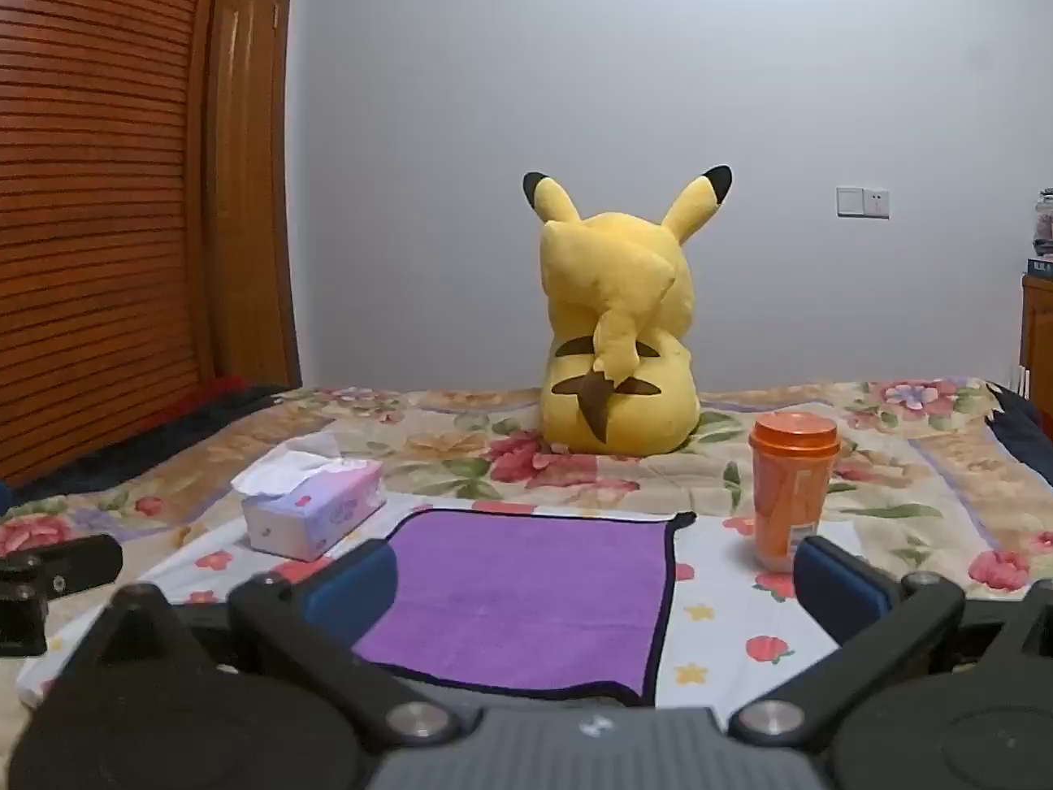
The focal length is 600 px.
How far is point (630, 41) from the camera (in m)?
1.64
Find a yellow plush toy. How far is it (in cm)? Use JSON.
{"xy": [616, 277], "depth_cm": 80.5}
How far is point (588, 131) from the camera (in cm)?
173.7
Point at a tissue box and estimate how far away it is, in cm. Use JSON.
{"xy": [300, 523], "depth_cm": 52.5}
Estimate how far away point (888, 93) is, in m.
1.55
